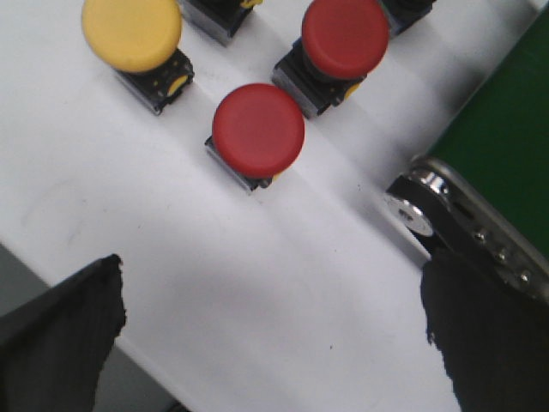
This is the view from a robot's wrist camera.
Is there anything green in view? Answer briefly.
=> Yes, at the right edge.
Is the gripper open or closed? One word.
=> Open
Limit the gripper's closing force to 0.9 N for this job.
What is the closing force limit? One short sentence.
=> The closing force limit is 0.9 N.
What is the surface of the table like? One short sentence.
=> It looks plain, smooth and slightly shiny.
Of the green belt located at (505, 145) and the yellow button located at (130, 33), which has the smaller depth?
=> the yellow button
